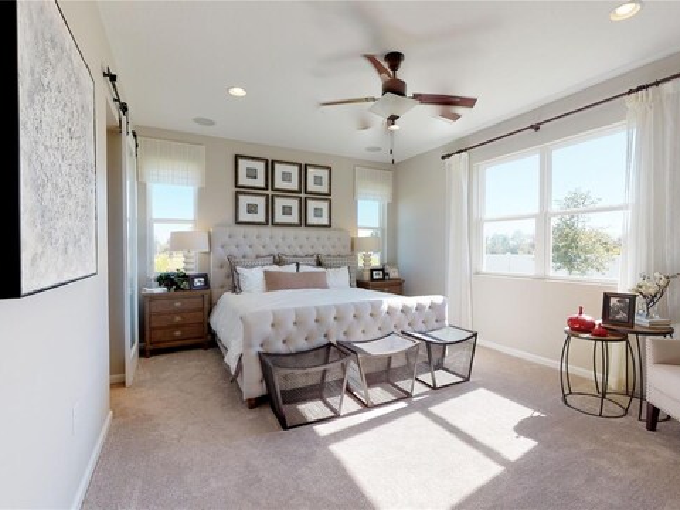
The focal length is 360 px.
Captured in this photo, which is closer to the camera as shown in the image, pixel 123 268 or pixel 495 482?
pixel 495 482

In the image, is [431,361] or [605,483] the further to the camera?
[431,361]

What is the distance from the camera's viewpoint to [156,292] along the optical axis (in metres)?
4.19

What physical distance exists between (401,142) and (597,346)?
11.0ft

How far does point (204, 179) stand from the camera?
15.5 ft

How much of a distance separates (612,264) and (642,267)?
1.31ft

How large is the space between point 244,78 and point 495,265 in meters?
3.39

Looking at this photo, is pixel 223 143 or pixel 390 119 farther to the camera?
pixel 223 143

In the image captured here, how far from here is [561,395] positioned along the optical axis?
2.80 metres

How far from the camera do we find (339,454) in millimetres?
2084

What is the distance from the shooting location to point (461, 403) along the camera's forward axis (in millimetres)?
2713

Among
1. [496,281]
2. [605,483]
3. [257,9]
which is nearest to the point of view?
[605,483]

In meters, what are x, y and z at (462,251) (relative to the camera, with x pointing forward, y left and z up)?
(4.44, -1.57, 0.05)

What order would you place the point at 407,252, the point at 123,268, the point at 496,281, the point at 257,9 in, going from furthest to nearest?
the point at 407,252
the point at 496,281
the point at 123,268
the point at 257,9

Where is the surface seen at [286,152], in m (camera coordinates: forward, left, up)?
(5.23, 0.76, 1.49)

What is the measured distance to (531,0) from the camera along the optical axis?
2.11 meters

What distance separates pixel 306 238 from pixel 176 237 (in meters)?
1.75

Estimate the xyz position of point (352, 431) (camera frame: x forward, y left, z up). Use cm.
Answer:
(233, -8, -115)

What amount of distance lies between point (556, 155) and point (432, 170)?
1.81 metres

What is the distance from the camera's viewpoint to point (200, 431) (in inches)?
94.4

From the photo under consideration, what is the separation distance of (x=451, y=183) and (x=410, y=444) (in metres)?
3.42

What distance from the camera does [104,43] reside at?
2.53 m

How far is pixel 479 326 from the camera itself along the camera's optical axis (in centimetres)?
434
